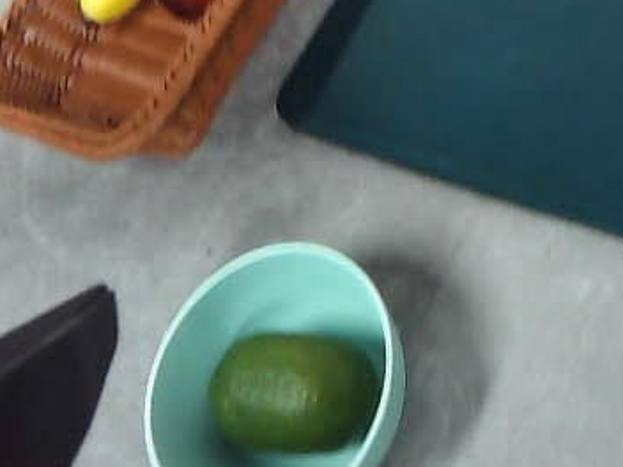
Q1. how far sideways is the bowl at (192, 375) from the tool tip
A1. left by 10.0 centimetres

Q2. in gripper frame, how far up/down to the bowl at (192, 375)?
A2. down by 17.1 centimetres

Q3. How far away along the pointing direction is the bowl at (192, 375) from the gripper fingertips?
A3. 19.4 centimetres

